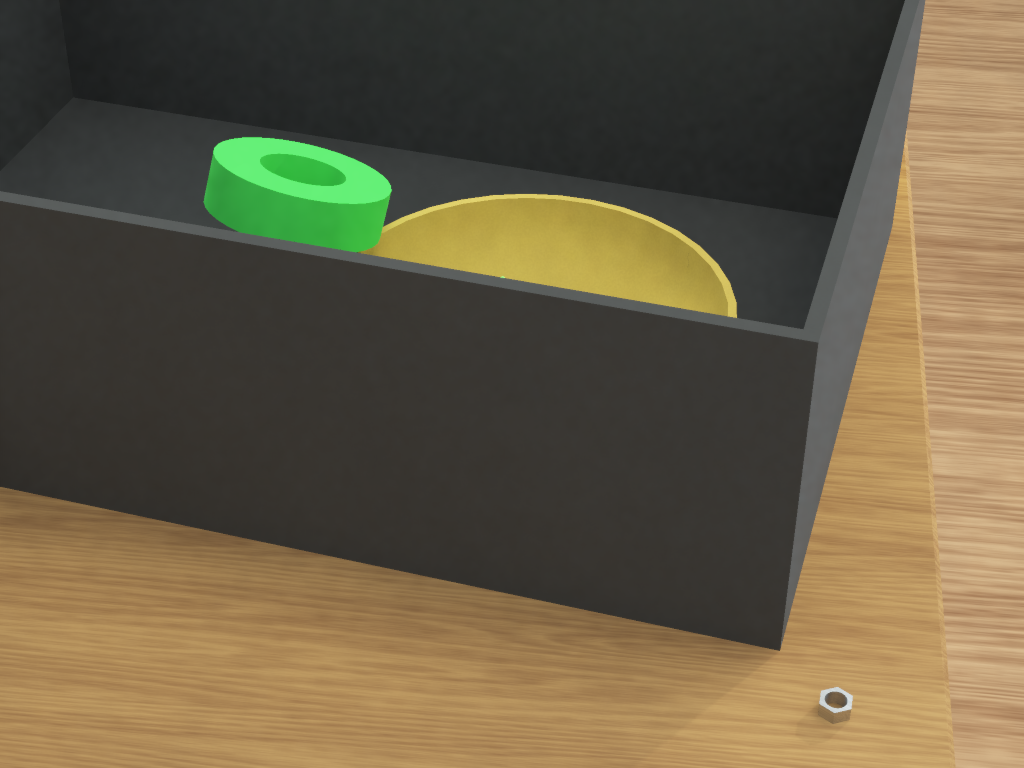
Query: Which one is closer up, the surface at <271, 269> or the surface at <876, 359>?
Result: surface at <271, 269>
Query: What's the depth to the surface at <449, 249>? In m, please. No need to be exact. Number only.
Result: 0.74
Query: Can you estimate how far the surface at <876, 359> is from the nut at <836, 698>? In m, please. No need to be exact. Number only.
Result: 0.18
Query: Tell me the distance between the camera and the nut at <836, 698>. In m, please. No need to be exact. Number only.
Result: 0.59
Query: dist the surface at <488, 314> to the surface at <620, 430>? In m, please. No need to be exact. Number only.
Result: 0.05
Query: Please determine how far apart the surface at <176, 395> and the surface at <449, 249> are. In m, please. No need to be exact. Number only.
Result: 0.15
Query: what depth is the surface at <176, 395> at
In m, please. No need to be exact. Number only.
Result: 0.62
